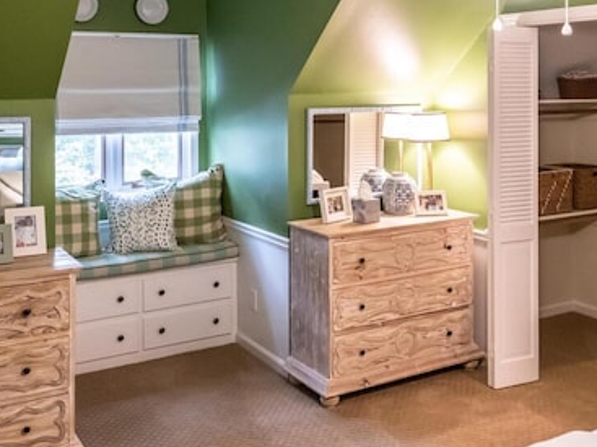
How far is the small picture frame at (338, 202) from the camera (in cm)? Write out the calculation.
Edges: (335, 187), (335, 222)
True size ~ 19.5 cm
Size in pixels = 222 - 187 = 35 px
Focal length ~ 810 px
Distance from the camera = focal length * true size / size in pixels = 810 * 19.5 / 35 = 451.3 cm
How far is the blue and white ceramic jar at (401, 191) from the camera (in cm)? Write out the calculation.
Edges: (399, 172), (399, 216)
True size ~ 24.7 cm
Size in pixels = 216 - 172 = 44 px
Distance from the camera = focal length * true size / size in pixels = 810 * 24.7 / 44 = 454.7 cm
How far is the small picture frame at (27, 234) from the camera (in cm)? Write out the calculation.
Edges: (25, 206), (25, 256)
True size ~ 22.3 cm
Size in pixels = 256 - 206 = 50 px
Distance from the camera = focal length * true size / size in pixels = 810 * 22.3 / 50 = 361.3 cm
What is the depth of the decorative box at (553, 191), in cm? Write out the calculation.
Edges: (554, 166), (554, 214)
True size ~ 30.3 cm
Size in pixels = 214 - 166 = 48 px
Distance from the camera = focal length * true size / size in pixels = 810 * 30.3 / 48 = 511.3 cm
